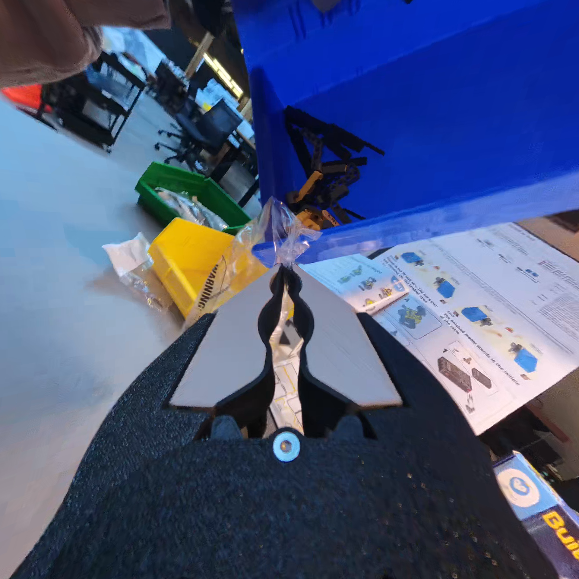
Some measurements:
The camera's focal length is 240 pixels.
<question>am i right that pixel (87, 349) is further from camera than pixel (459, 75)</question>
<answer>Yes</answer>
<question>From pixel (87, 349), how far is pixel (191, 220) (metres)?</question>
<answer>0.354</answer>
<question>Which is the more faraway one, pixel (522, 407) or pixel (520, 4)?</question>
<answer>pixel (522, 407)</answer>
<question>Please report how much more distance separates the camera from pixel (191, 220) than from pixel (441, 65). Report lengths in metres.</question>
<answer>0.329</answer>
